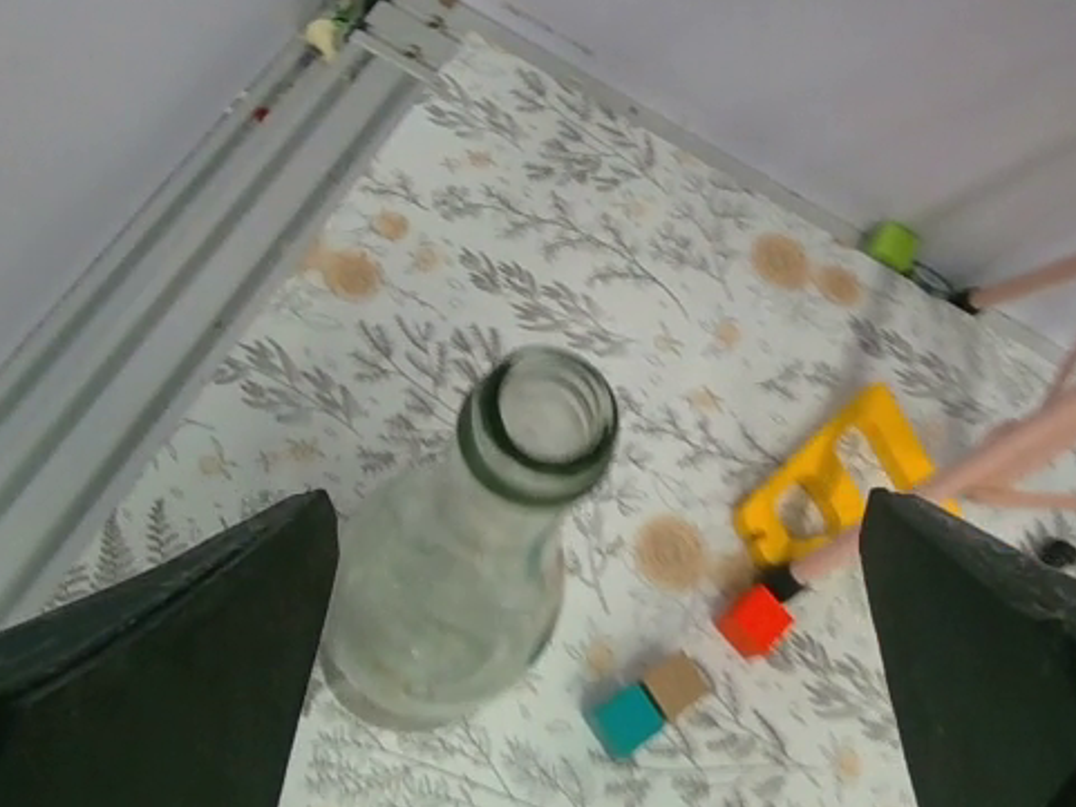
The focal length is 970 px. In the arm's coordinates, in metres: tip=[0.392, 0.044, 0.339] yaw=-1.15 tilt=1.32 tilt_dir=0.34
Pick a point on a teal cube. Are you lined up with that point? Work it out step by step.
Teal cube: at (625, 718)
Where the gripper would land if lowered vertically: (400, 726)
Error right in the image ≈ 0.098 m
Error up in the image ≈ 0.003 m
Image right, in the arm's axes = (cos(yaw), sin(yaw)) = (cos(-1.15), sin(-1.15)) = (0.408, -0.913)
Image up, in the arm's axes = (-sin(yaw), cos(yaw)) = (0.913, 0.408)
Move = error right · image right + error up · image up = 0.098 · (0.408, -0.913) + 0.003 · (0.913, 0.408) = (0.043, -0.088) m
Target = tip + move = (0.392, 0.044) + (0.043, -0.088) = (0.435, -0.044) m
Distance to move = √(0.043² + (-0.088)²) = 0.098 m
Lined up (within 0.02 m)? 0.098 ≥ 0.02, so no
